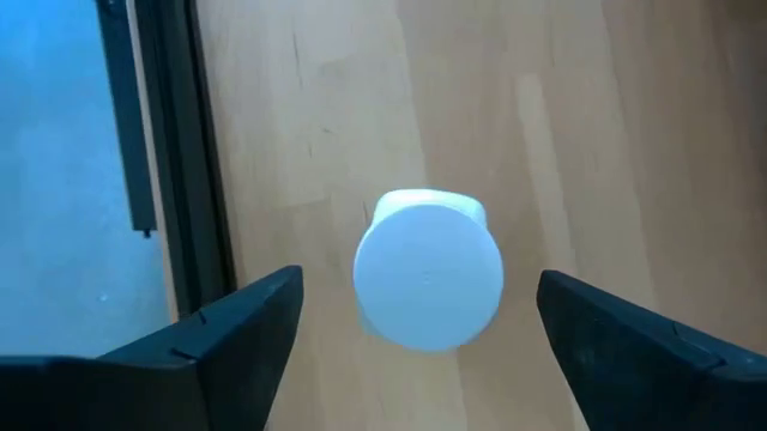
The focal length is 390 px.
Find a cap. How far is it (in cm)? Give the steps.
Location: (428, 269)
Edges: (354, 259), (503, 281)
Size in pixels = √((503 − 354)² + (281 − 259)²) = 151 px
Physical size ≈ 3.8 cm
Depth = focal length × physical size / size in pixels = 390 × 3.8 / 151 = 9.8 cm
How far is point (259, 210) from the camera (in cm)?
19.2
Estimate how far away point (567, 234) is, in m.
0.18
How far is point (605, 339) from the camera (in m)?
0.08
